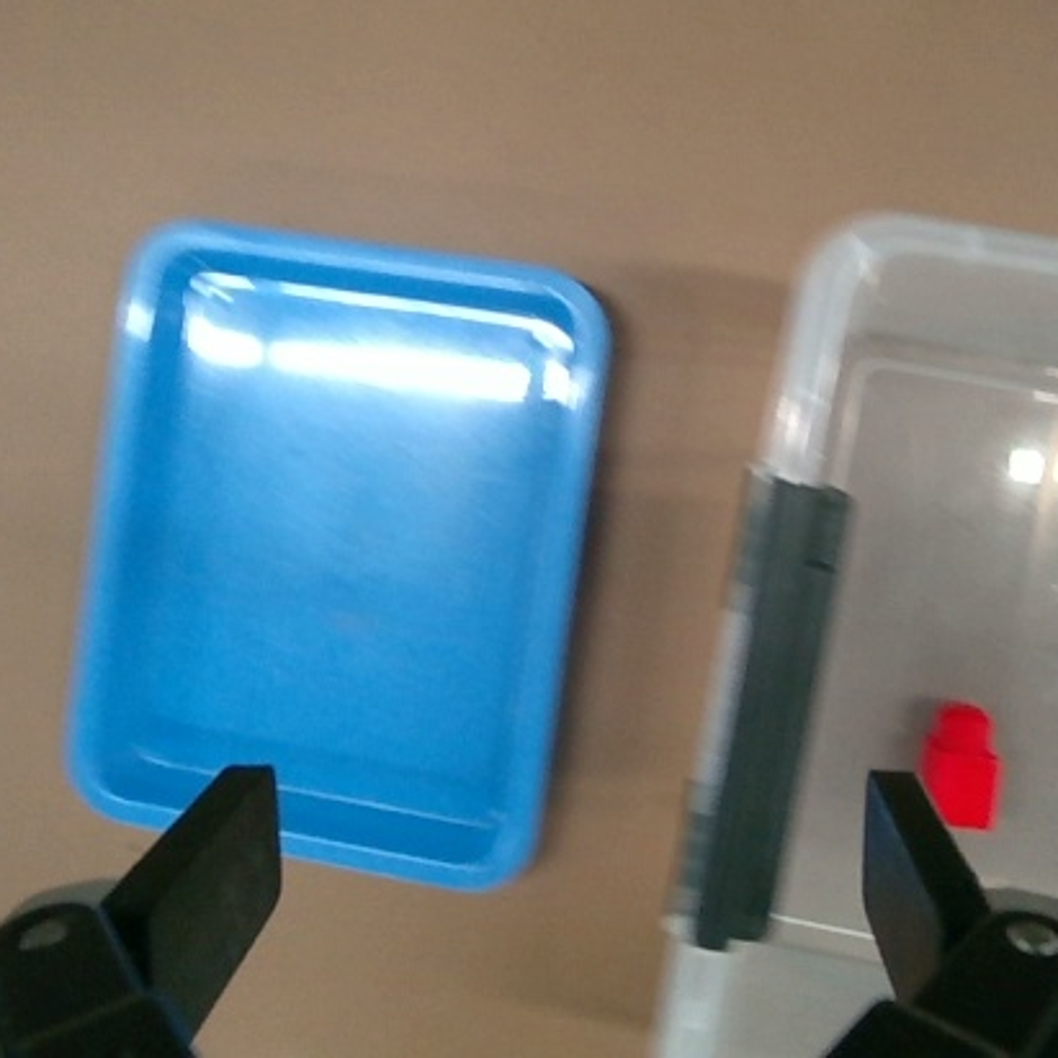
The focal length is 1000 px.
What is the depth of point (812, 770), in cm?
53.7
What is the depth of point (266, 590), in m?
0.562
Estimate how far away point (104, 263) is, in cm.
56.5
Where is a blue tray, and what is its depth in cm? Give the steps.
Location: (330, 547)
Edges: (290, 852), (377, 245)
Size in pixels = sqrt((377 - 290)**2 + (852 - 245)**2) = 613 px
Actual size ~ 33.0 cm
Distance from the camera = focal length * actual size / size in pixels = 1000 * 33.0 / 613 = 53.8 cm
